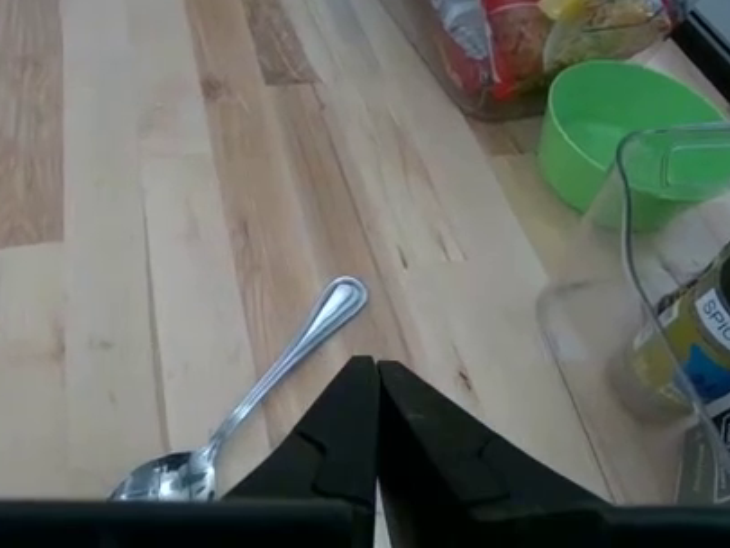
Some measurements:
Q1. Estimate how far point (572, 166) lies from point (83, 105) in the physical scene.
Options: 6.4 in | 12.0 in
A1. 12.0 in

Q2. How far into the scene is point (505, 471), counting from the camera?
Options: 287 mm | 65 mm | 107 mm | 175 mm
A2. 65 mm

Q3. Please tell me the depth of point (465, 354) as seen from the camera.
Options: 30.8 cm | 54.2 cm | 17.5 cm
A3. 30.8 cm

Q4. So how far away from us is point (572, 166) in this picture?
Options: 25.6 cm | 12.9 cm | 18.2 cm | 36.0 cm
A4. 36.0 cm

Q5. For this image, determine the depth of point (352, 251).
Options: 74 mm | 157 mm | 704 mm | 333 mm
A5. 333 mm

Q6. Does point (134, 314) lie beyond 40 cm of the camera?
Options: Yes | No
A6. No

